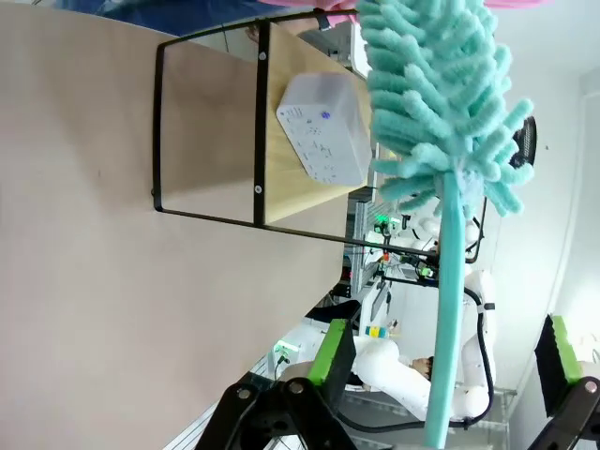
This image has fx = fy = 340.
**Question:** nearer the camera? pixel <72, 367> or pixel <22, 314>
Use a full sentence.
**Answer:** Looking at pixel <72, 367> and pixel <22, 314>, the camera sits closer to pixel <22, 314>.

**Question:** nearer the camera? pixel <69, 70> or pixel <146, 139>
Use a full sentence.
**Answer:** Looking at pixel <69, 70> and pixel <146, 139>, the camera sits closer to pixel <69, 70>.

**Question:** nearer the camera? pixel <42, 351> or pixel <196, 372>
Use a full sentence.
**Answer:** Looking at pixel <42, 351> and pixel <196, 372>, the camera sits closer to pixel <42, 351>.

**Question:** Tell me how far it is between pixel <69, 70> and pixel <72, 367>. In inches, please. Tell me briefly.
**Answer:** The estimated distance from pixel <72, 367> to pixel <69, 70> is 12.9 in.

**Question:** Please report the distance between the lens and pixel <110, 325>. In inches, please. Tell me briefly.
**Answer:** The image puts pixel <110, 325> at a depth of 14.9 in.

